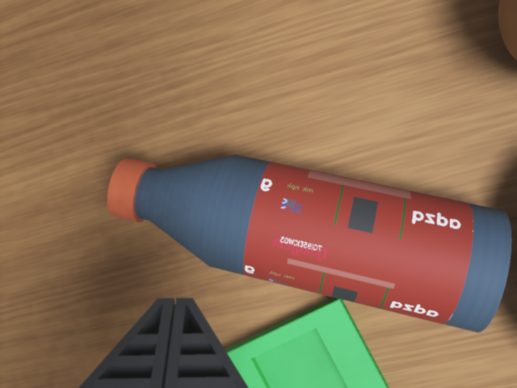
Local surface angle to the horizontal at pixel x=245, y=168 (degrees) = 57 degrees
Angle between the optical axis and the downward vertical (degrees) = 11 degrees
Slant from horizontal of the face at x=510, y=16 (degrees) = 88 degrees
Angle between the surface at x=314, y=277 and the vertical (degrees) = 54 degrees
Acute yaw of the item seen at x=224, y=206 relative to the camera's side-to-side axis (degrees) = 12 degrees
